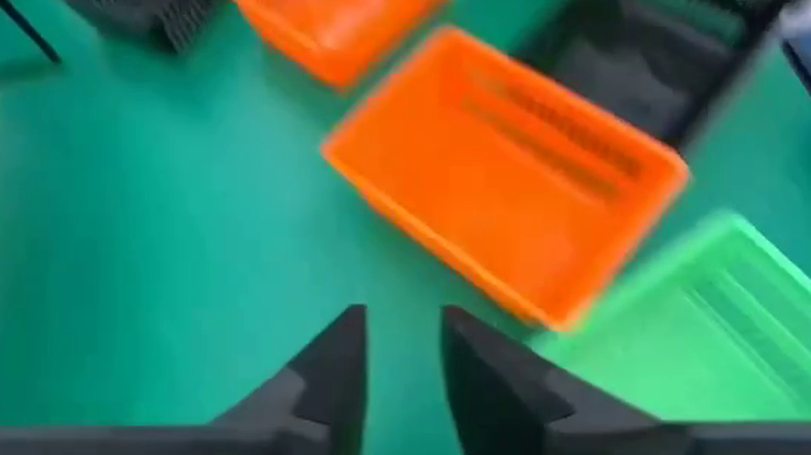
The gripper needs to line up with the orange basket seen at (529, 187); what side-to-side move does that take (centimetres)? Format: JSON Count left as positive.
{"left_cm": -9.7}
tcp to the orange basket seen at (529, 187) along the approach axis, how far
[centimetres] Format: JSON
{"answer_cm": 19.9}
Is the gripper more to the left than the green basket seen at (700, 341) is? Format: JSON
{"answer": true}
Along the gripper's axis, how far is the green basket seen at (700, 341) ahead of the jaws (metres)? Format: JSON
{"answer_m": 0.128}
